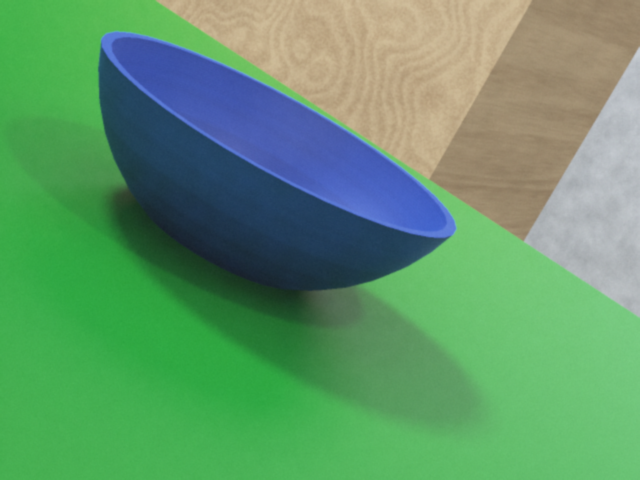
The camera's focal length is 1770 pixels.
the point at (x=248, y=150) vs the bowl located at (x=246, y=196) closest = The bowl located at (x=246, y=196).
deeper object, the point at (x=542, y=274) vs the point at (x=367, y=164) = The point at (x=542, y=274).
the point at (x=362, y=241) depth = 45 cm.
the point at (x=457, y=308) vs the point at (x=627, y=303) nearer = The point at (x=457, y=308).
depth reading for the point at (x=157, y=214) = 47 cm.
range the bowl located at (x=246, y=196) to the point at (x=457, y=308) = 14 cm.
